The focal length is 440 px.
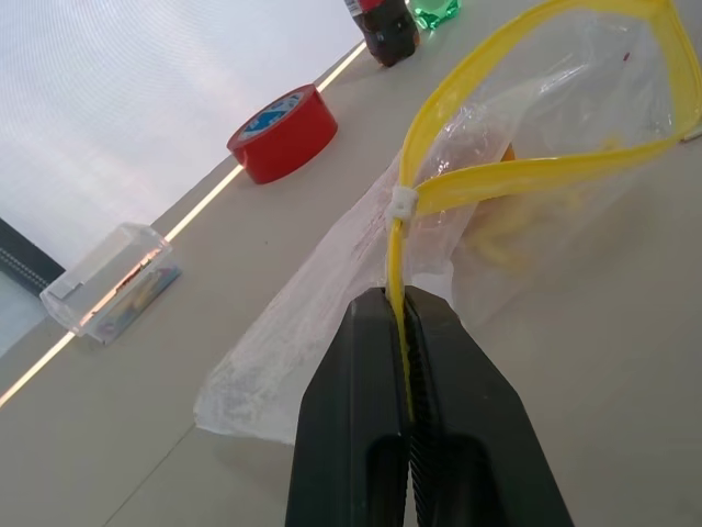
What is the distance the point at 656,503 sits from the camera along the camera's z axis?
101 millimetres

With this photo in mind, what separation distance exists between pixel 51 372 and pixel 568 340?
448 mm

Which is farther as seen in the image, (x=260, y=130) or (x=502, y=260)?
(x=260, y=130)

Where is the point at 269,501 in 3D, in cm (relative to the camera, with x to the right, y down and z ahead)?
(-3.1, 8.8, 15.8)

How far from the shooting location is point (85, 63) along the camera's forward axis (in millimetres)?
642

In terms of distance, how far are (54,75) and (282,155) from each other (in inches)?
17.27

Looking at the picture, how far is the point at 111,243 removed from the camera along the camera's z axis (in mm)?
422

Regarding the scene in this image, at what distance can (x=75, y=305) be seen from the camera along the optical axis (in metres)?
0.390

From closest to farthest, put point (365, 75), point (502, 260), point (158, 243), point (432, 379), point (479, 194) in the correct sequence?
point (432, 379) < point (479, 194) < point (502, 260) < point (158, 243) < point (365, 75)

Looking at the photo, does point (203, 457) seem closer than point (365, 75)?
Yes

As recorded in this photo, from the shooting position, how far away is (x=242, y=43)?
0.781 meters

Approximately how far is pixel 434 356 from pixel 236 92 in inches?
33.19

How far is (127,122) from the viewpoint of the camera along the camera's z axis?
70.2 centimetres

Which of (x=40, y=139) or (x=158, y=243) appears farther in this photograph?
(x=40, y=139)

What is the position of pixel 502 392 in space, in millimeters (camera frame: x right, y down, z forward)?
(23, 19, 65)

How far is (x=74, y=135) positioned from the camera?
26.01 inches

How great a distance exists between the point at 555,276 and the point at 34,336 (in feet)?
1.962

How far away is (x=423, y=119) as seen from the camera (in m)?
0.119

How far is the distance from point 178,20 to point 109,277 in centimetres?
50.6

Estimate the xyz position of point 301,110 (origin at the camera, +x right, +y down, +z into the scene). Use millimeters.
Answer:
(-52, -155, 435)

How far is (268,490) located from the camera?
16.3cm

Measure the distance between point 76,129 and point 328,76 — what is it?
398mm

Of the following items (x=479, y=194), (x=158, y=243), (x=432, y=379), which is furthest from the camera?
(x=158, y=243)
